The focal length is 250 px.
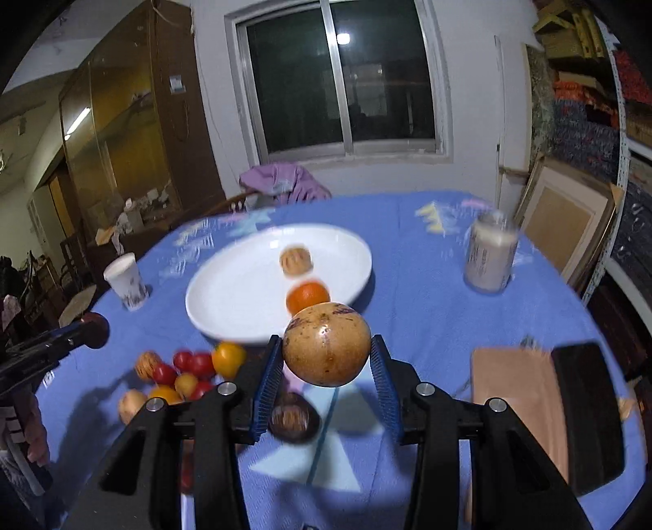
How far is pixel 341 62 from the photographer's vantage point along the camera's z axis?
1009 millimetres

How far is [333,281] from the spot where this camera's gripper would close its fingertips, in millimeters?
201

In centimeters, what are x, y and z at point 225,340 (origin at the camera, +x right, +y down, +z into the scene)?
(-10.1, 6.1, 22.9)

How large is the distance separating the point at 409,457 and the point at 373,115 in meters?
1.488

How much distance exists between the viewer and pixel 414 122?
1.163 metres

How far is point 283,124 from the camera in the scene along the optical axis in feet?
4.283

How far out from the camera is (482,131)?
986 millimetres

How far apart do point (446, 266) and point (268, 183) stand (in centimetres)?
100.1

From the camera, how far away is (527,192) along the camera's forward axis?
99.0 cm

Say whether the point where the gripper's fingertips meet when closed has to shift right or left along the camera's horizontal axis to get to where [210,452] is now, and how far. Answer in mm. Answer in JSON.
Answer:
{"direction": "left", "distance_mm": 30}

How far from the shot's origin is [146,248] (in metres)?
1.069

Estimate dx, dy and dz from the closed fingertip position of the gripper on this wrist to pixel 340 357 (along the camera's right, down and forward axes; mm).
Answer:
(4, -3, -25)

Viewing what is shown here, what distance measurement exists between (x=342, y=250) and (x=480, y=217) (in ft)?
0.653

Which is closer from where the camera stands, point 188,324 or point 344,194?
point 188,324

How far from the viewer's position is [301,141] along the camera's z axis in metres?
1.357

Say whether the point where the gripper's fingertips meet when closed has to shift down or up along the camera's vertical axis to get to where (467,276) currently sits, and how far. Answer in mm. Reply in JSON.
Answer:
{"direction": "up", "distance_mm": 39}

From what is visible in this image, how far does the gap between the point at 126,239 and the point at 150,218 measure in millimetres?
187

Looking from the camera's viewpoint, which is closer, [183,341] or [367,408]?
[367,408]

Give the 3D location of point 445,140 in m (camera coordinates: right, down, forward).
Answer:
(0.657, -0.769, 1.133)

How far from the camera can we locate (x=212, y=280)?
356 mm

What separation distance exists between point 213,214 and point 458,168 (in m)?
1.301

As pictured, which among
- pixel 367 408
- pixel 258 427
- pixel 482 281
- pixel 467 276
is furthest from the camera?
pixel 467 276

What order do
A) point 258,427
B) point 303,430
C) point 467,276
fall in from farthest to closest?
point 467,276 > point 303,430 > point 258,427

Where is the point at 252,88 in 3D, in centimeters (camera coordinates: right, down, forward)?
(-45.4, -114.8, 114.8)

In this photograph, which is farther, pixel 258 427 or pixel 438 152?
pixel 438 152

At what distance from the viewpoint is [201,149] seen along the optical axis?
46.23 inches

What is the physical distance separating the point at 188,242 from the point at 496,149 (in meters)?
1.495
